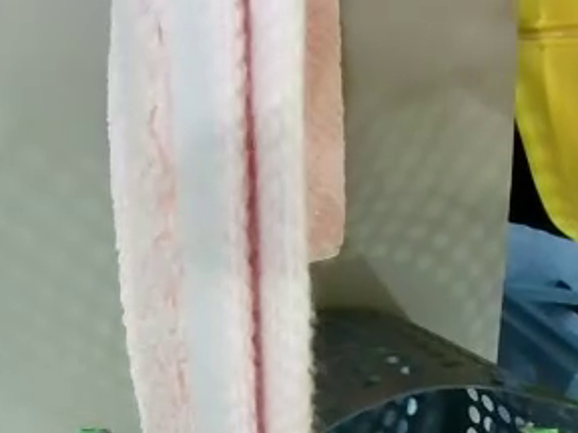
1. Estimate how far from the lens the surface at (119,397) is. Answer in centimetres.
approx. 51.5 centimetres
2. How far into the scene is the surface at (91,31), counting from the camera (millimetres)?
approx. 460 millimetres
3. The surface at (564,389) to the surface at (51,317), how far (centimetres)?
approx. 99.0 centimetres
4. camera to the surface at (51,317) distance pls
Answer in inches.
approx. 19.4 inches
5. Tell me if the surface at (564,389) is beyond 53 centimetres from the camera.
yes
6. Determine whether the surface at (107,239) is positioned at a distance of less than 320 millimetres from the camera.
no
